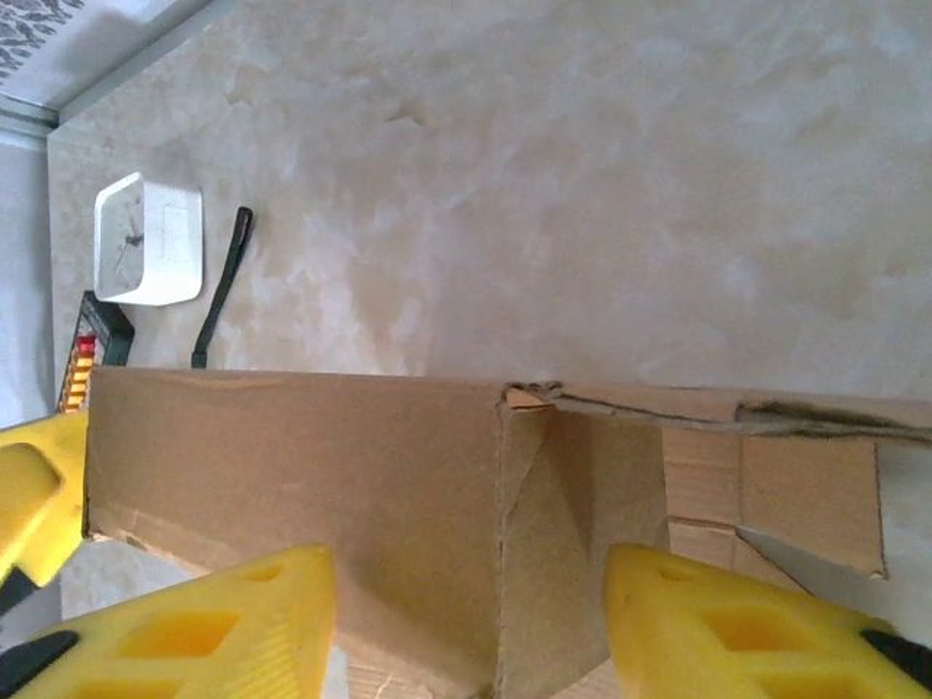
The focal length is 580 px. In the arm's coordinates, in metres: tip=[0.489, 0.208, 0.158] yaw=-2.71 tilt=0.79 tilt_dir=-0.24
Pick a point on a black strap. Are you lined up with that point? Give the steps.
Black strap: at (223, 284)
Going straight down, the gripper lands at: (470, 572)
Error right in the picture ≈ -0.314 m
Error up in the picture ≈ 0.087 m
Picture right, in the arm's axes = (cos(yaw), sin(yaw)) = (cos(-2.71), sin(-2.71)) = (-0.908, -0.418)
Picture up, in the arm's axes = (-sin(yaw), cos(yaw)) = (0.418, -0.908)
Move = error right * picture right + error up * picture up = -0.314 * (-0.908, -0.418) + 0.087 * (0.418, -0.908) = (0.321, 0.052) m
Target = tip + move = (0.489, 0.208) + (0.321, 0.052) = (0.810, 0.260) m
Length of the move = sqrt(0.321^2 + 0.052^2) = 0.325 m
Lined up (within 0.02 m)? 0.325 >= 0.02, so no
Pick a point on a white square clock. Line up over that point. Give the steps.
White square clock: at (147, 238)
Going straight down, the gripper lands at: (470, 572)
Error right in the picture ≈ -0.342 m
Error up in the picture ≈ 0.117 m
Picture right, in the arm's axes = (cos(yaw), sin(yaw)) = (cos(-2.71), sin(-2.71)) = (-0.908, -0.418)
Picture up, in the arm's axes = (-sin(yaw), cos(yaw)) = (0.418, -0.908)
Move = error right * picture right + error up * picture up = -0.342 * (-0.908, -0.418) + 0.117 * (0.418, -0.908) = (0.359, 0.037) m
Target = tip + move = (0.489, 0.208) + (0.359, 0.037) = (0.848, 0.245) m
Length of the move = sqrt(0.359^2 + 0.037^2) = 0.361 m
Lined up before moving (within 0.02 m)? 0.361 >= 0.02, so no
